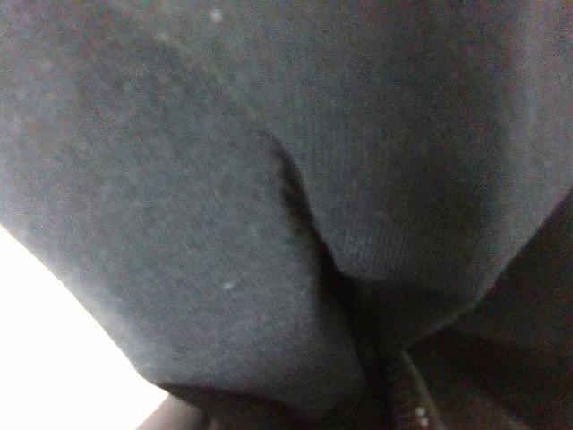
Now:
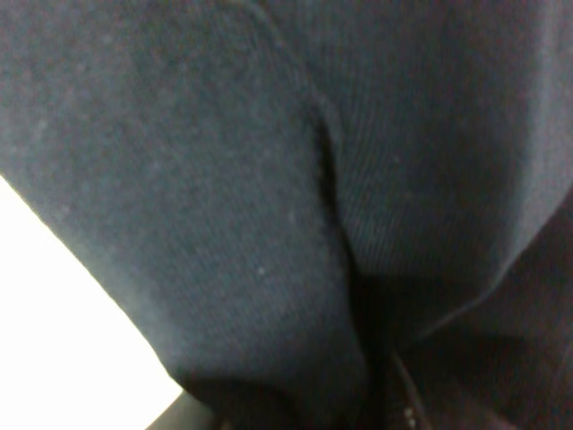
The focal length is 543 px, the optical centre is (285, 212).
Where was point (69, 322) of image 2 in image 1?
out of view
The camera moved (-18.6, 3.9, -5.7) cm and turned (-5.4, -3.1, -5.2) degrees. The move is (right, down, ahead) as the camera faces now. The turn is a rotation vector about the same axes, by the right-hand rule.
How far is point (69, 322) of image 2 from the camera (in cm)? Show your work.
Same point in image 1: out of view, so can't triangulate
Depth ~ 20.1 cm
